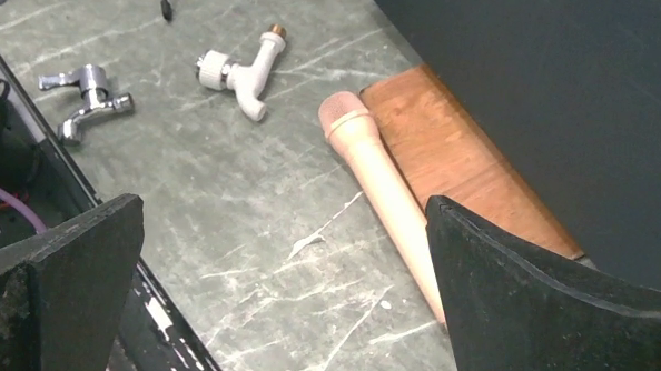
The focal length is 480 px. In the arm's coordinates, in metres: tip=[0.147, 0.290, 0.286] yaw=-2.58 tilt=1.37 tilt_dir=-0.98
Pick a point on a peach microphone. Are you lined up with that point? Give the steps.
Peach microphone: at (352, 132)
Going straight down, the gripper lands at: (344, 328)
Offset right in the image ≈ 0.017 m
Offset up in the image ≈ 0.155 m
Image right, in the arm's axes = (cos(yaw), sin(yaw)) = (cos(-2.58), sin(-2.58)) = (-0.846, -0.533)
Image up, in the arm's axes = (-sin(yaw), cos(yaw)) = (0.533, -0.846)
Move = offset right × image right + offset up × image up = 0.017 × (-0.846, -0.533) + 0.155 × (0.533, -0.846) = (0.068, -0.140) m
Target = tip + move = (0.147, 0.290) + (0.068, -0.140) = (0.215, 0.150) m
Length of the move = √(0.068² + (-0.140)²) = 0.156 m
Lined up (within 0.02 m)? 0.156 ≥ 0.02, so no
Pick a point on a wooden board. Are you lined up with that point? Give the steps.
Wooden board: at (453, 166)
Going straight down, the gripper lands at: (344, 328)
Offset right in the image ≈ 0.103 m
Offset up in the image ≈ 0.132 m
Image right, in the arm's axes = (cos(yaw), sin(yaw)) = (cos(-2.58), sin(-2.58)) = (-0.846, -0.533)
Image up, in the arm's axes = (-sin(yaw), cos(yaw)) = (0.533, -0.846)
Move = offset right × image right + offset up × image up = 0.103 × (-0.846, -0.533) + 0.132 × (0.533, -0.846) = (-0.017, -0.167) m
Target = tip + move = (0.147, 0.290) + (-0.017, -0.167) = (0.130, 0.123) m
Length of the move = √((-0.017)² + (-0.167)²) = 0.168 m
Lined up (within 0.02 m)? 0.168 ≥ 0.02, so no
